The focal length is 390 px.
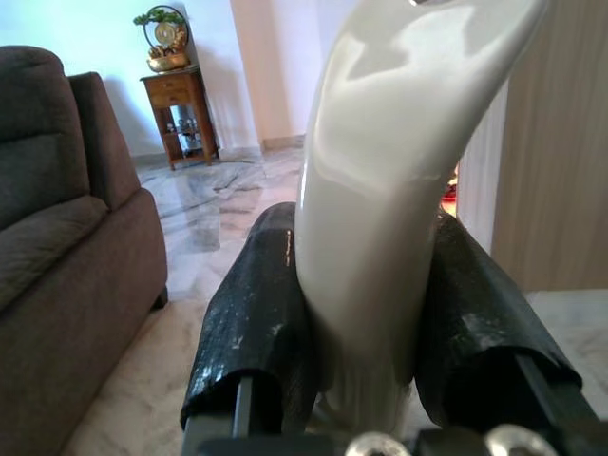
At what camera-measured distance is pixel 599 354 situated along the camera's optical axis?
97.0 centimetres

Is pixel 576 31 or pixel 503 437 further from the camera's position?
pixel 576 31

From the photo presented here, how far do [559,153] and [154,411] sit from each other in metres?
1.264

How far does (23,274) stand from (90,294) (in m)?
0.158

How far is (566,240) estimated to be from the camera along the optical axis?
112.6 cm

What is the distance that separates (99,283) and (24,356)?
221 millimetres

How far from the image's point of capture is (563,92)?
0.926 metres

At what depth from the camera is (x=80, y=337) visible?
3.002ft

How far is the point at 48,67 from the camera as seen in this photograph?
961 mm

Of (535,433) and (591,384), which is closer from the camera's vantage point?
(535,433)

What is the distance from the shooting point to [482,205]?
123.7 cm

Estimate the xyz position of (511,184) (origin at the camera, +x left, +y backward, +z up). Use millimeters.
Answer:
(-575, -1057, 101)

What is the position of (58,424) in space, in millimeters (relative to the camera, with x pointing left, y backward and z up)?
(555, -869, -460)

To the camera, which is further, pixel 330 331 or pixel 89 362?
pixel 89 362

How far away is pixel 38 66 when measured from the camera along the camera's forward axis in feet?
3.093

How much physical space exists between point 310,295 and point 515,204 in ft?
3.886

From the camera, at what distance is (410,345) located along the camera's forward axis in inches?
2.72

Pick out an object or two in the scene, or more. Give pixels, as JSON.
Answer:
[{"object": "dustpan handle", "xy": [398, 180]}]
